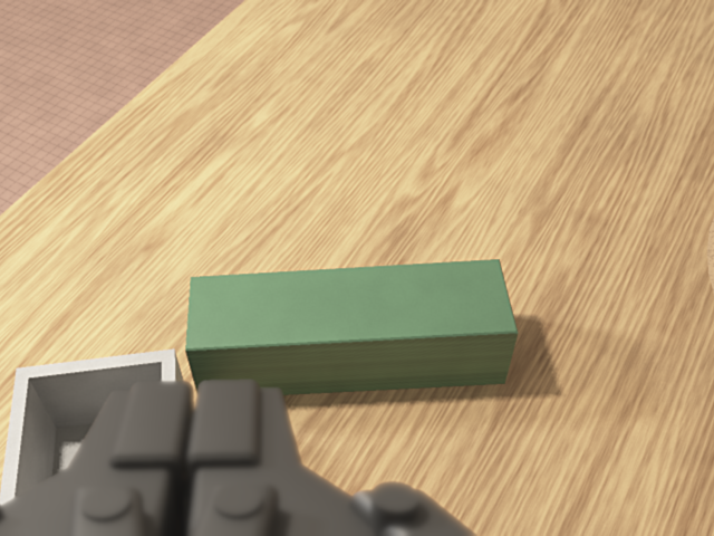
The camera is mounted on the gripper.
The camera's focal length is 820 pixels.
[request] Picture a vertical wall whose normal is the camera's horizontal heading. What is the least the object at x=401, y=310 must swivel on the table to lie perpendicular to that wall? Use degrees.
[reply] 85 degrees
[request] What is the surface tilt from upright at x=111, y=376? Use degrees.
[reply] 0 degrees
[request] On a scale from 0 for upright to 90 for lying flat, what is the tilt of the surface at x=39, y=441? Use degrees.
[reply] 0 degrees
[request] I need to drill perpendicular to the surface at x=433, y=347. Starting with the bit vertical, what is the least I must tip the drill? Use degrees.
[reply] 90 degrees
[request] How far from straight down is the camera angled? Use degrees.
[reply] 40 degrees
